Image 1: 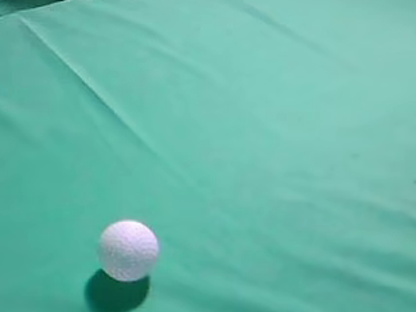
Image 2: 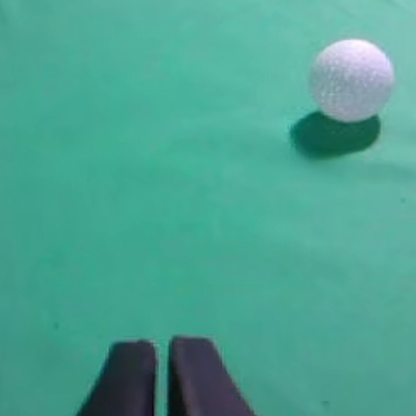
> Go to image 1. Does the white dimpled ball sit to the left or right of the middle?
left
